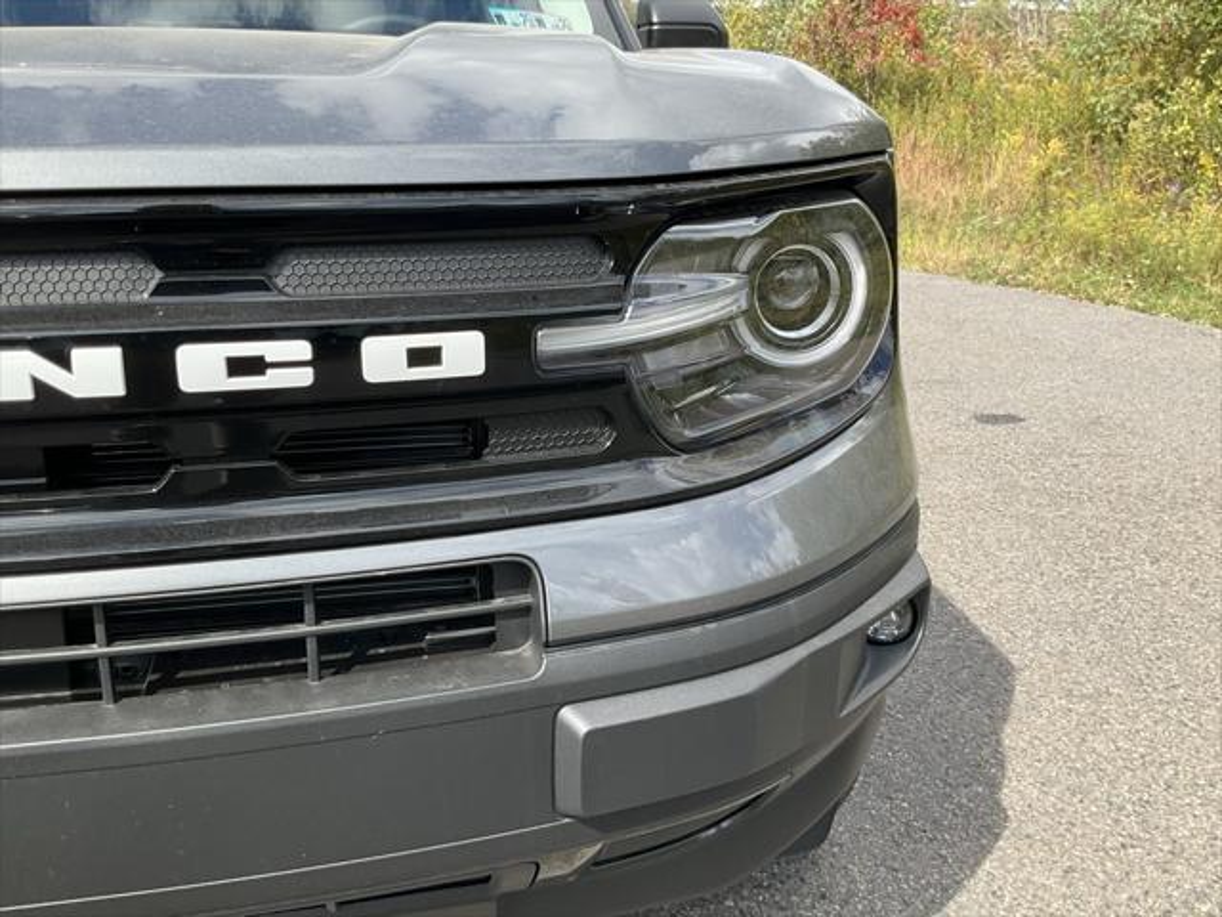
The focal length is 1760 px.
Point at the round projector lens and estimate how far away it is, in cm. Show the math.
Position in the image: (797, 293)
Edges: (787, 339), (804, 247)
Apparent size = sqrt((804 - 787)**2 + (339 - 247)**2) = 94 px
Actual size ~ 8.7 cm
Distance = focal length * actual size / apparent size = 1760 * 8.7 / 94 = 162.9 cm
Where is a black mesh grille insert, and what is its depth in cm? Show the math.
Position in the image: (438, 268)
Edges: (270, 272), (610, 260)
Apparent size = sqrt((610 - 270)**2 + (272 - 260)**2) = 340 px
Actual size ~ 28.5 cm
Distance = focal length * actual size / apparent size = 1760 * 28.5 / 340 = 147.5 cm
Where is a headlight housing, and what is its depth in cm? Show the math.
Position in the image: (741, 318)
Edges: (543, 367), (890, 264)
Apparent size = sqrt((890 - 543)**2 + (367 - 264)**2) = 362 px
Actual size ~ 33.3 cm
Distance = focal length * actual size / apparent size = 1760 * 33.3 / 362 = 161.9 cm
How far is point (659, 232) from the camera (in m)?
1.55
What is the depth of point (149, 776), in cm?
141.7
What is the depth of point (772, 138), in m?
1.58
